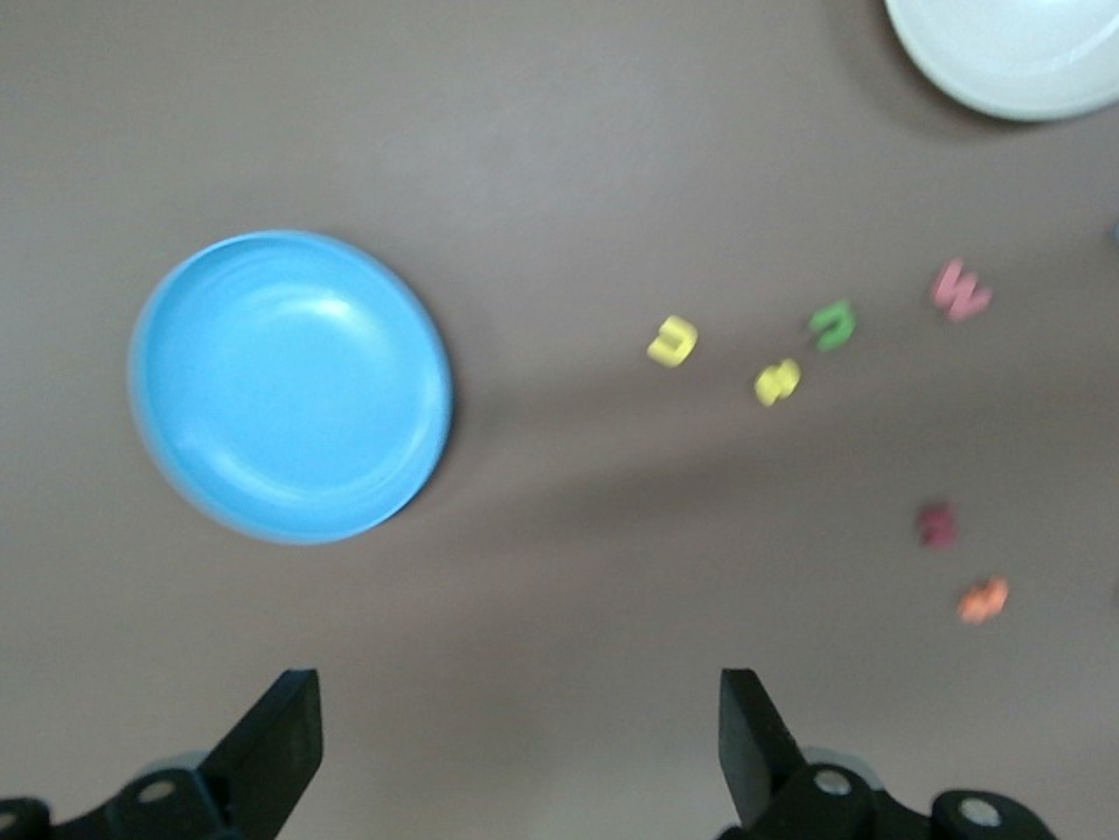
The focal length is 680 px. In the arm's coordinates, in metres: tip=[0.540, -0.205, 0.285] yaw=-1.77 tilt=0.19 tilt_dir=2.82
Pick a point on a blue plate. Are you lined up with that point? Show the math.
Blue plate: pixel (289, 371)
Going straight down, the gripper lands at: (558, 400)
Gap right in the image ≈ -0.173 m
Gap up in the image ≈ 0.023 m
Image right, in the arm's axes = (cos(yaw), sin(yaw)) = (cos(-1.77), sin(-1.77)) = (-0.198, -0.980)
Image up, in the arm's axes = (-sin(yaw), cos(yaw)) = (0.980, -0.198)
Move = gap right × image right + gap up × image up = -0.173 × (-0.198, -0.980) + 0.023 × (0.980, -0.198) = (0.057, 0.165) m
New position = tip + move = (0.540, -0.205) + (0.057, 0.165) = (0.597, -0.040) m
Distance to move = √(0.057² + 0.165²) = 0.175 m
Lined up (within 0.02 m)? 0.175 ≥ 0.02, so no
